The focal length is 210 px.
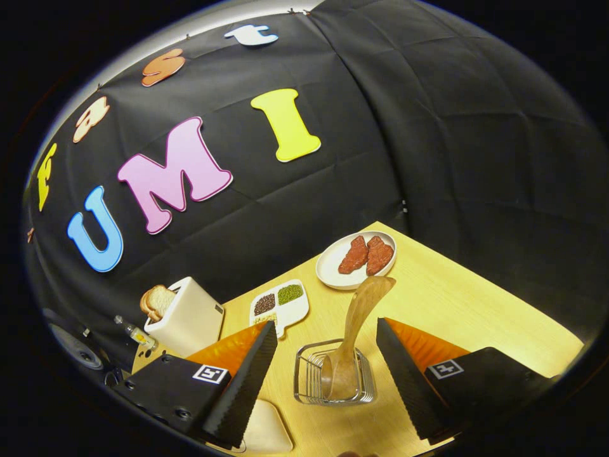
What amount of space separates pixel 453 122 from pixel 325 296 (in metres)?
0.720

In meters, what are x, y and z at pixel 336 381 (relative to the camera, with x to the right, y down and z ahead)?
(0.025, 0.162, 0.136)

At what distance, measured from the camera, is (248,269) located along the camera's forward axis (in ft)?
2.149

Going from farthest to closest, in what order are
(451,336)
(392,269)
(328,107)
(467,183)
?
(328,107)
(467,183)
(392,269)
(451,336)

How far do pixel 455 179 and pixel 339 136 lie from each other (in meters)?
0.454

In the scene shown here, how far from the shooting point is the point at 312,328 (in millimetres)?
331

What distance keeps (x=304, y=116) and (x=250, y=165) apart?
0.271 meters

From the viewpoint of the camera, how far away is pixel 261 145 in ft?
1.937

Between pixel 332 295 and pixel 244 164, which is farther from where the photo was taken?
pixel 244 164

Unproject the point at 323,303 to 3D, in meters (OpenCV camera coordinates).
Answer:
(0.035, 0.170, 0.380)

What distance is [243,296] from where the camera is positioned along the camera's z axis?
555 mm

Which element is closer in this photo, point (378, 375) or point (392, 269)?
point (378, 375)

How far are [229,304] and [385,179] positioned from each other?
0.745 metres

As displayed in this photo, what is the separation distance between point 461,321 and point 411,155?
2.247 feet

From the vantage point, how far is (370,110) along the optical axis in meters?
0.664

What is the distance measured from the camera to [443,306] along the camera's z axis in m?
0.223

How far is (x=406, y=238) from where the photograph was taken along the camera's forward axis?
41.3cm

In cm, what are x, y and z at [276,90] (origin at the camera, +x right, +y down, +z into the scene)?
(-11.3, -55.3, 55.8)

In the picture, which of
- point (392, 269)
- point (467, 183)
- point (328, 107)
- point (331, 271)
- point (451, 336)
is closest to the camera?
point (451, 336)

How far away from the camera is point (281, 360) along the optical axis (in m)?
0.286

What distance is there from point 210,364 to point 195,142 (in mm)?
669

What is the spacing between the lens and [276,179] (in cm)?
62.6
